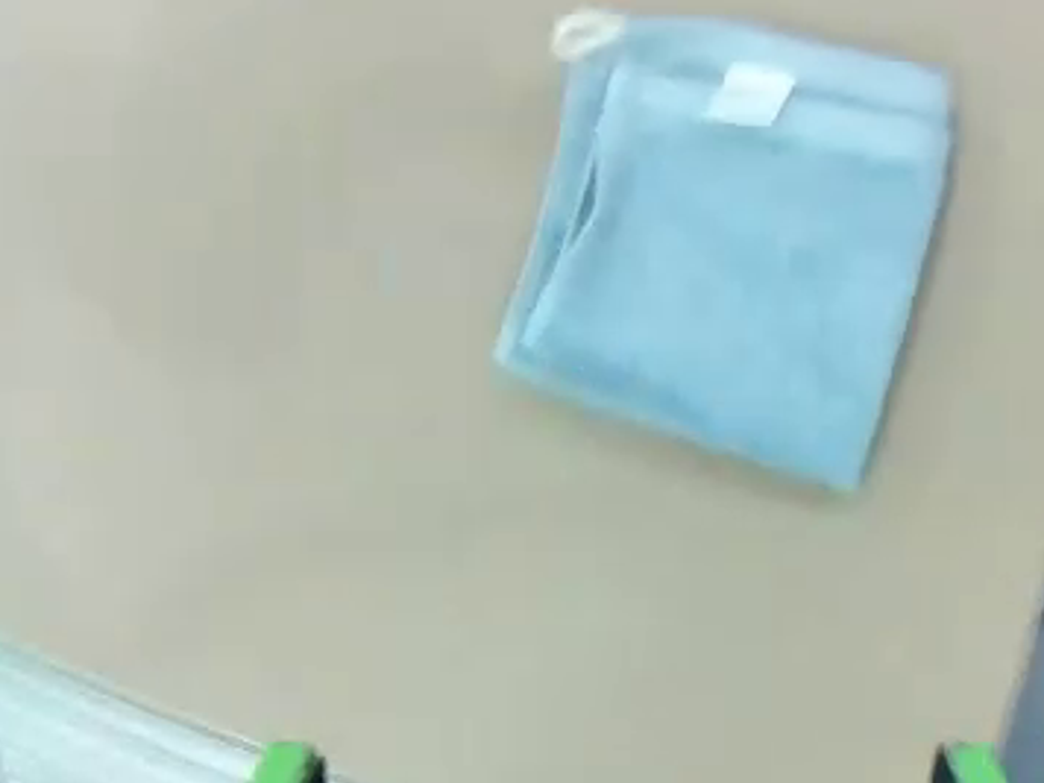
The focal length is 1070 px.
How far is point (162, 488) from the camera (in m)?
0.569
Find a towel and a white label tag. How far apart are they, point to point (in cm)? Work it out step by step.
Towel: at (734, 244), depth ≈ 46.1 cm
White label tag: at (752, 89), depth ≈ 46.1 cm
Offset across the image ≈ 7.4 cm
Depth offset = 46.1 − 46.1 = 0.0 cm
Straight-line distance = √(offset across the image² + depth offset²) = √(7.4² + 0.0²) = 7.4 cm
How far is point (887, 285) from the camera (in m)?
0.449
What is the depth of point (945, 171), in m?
0.461
